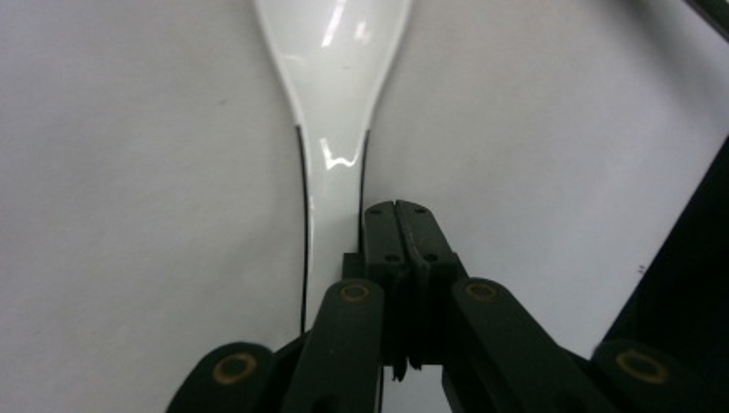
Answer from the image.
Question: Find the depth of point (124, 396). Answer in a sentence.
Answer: The camera is separated from point (124, 396) by 0.096 m.

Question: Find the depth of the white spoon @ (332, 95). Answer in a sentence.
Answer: The camera is separated from the white spoon @ (332, 95) by 0.110 m.

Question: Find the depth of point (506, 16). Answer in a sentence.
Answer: The camera is separated from point (506, 16) by 0.123 m.

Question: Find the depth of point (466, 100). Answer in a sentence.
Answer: The camera is separated from point (466, 100) by 0.119 m.

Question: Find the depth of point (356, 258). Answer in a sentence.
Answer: The camera is separated from point (356, 258) by 0.088 m.

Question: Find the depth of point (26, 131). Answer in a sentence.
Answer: The camera is separated from point (26, 131) by 0.092 m.

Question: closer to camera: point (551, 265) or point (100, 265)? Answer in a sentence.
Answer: Of point (551, 265) and point (100, 265), the one in front from the camera's view is point (100, 265).

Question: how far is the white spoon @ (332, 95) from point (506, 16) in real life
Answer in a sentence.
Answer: The actual distance between point (506, 16) and the white spoon @ (332, 95) is close to 0.066 m.

